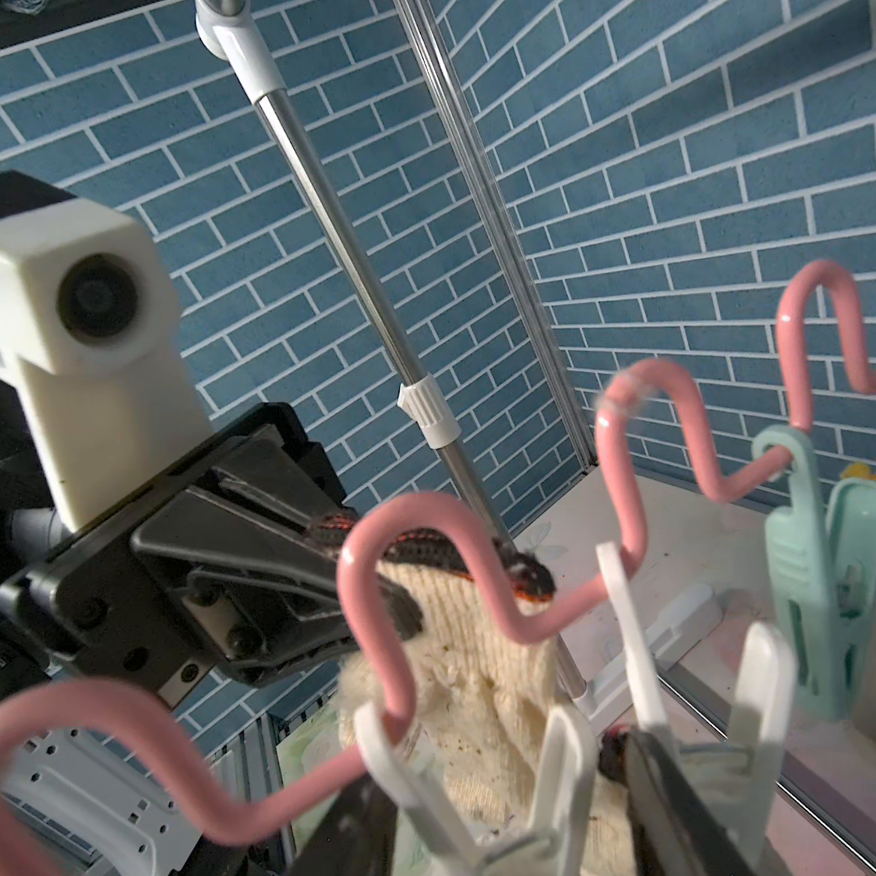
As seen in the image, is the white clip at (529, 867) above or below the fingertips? below
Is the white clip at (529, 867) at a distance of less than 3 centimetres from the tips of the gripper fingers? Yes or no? yes
